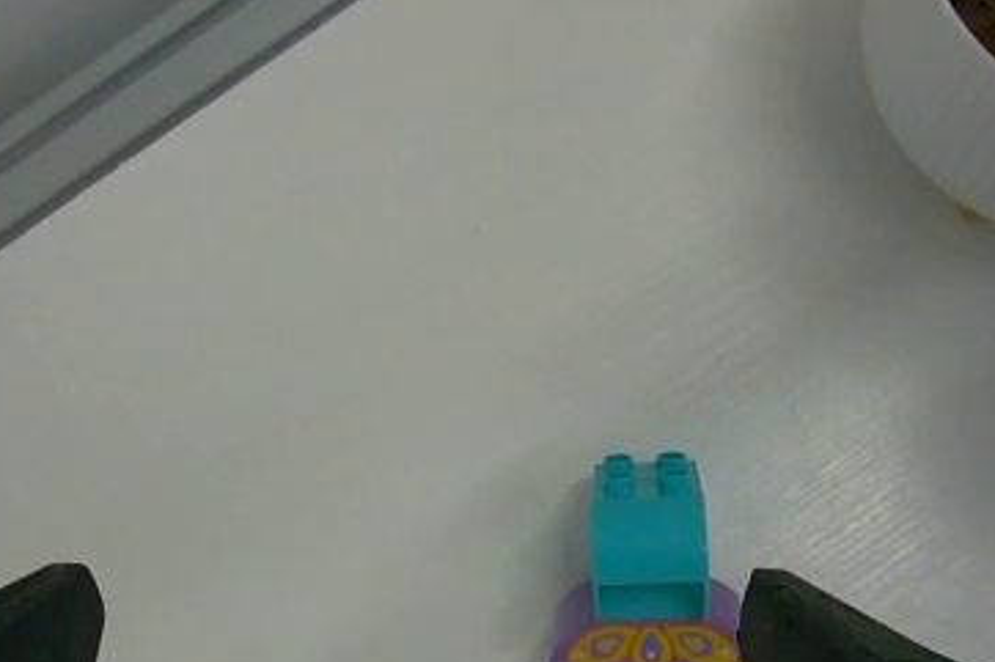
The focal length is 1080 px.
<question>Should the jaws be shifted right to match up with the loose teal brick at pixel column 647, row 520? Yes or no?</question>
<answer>Yes</answer>
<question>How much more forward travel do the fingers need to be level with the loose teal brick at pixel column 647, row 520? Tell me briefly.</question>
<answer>Approx. 9.8 cm.</answer>
